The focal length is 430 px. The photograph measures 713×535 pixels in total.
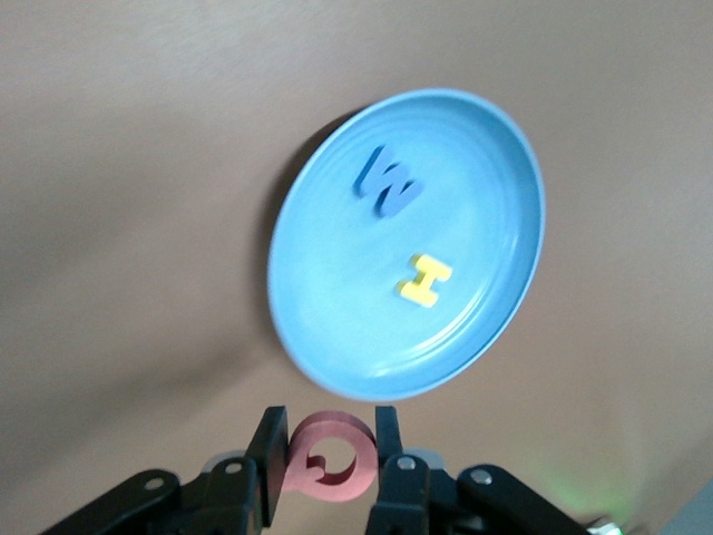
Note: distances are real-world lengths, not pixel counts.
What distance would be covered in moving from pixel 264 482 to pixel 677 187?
45.0 cm

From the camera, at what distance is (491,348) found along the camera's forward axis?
1.179 feet

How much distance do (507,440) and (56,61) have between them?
0.442 m

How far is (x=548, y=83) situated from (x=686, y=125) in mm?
177

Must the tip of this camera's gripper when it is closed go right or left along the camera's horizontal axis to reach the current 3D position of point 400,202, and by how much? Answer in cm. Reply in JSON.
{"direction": "right", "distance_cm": 3.6}

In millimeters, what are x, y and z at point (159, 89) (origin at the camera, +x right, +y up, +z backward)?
(-91, 83, -197)

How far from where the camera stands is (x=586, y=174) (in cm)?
33.9

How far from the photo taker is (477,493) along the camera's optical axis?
0.102 m

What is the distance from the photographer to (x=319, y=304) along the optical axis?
0.863 ft

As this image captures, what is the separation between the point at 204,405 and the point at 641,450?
22.78 inches

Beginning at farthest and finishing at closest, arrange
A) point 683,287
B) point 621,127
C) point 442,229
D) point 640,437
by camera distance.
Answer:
1. point 640,437
2. point 683,287
3. point 621,127
4. point 442,229

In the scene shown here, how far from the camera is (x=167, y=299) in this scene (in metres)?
0.230

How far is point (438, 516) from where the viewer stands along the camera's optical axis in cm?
10.5

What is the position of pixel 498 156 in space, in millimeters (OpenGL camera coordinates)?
(91, 73, -279)

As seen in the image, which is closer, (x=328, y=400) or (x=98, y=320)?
(x=98, y=320)

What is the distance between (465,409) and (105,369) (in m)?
0.277

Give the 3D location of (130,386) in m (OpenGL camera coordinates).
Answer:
(-0.126, -0.065, -0.237)

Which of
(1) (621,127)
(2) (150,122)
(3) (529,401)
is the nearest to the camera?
(2) (150,122)

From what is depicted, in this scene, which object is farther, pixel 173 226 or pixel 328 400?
pixel 328 400

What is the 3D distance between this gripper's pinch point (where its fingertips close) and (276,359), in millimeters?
115

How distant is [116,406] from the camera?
9.33 inches

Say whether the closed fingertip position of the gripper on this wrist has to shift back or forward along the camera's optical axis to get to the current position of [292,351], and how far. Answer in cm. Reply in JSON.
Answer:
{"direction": "forward", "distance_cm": 7.9}

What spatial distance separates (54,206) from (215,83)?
0.306ft

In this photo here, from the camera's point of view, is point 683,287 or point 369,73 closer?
point 369,73

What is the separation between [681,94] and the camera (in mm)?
357

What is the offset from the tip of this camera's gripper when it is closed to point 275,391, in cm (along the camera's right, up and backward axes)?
(-4.3, -2.0, -11.5)

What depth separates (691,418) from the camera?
1.976ft
